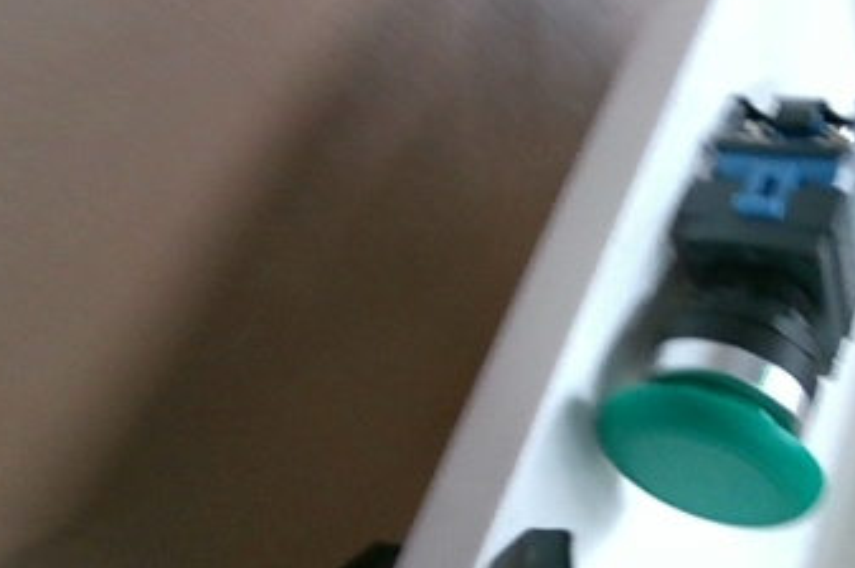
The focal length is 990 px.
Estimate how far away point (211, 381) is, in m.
0.192
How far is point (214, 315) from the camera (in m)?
0.190
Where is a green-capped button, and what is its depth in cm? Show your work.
Position in the image: (693, 437)
Endpoints: (603, 410), (822, 483)
Apparent span = √((822 - 603)² + (483 - 410)²) = 231 px
True span ≈ 3.4 cm
Depth = focal length · true span / apparent span = 990 · 3.4 / 231 = 14.6 cm
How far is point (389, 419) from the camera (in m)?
0.241
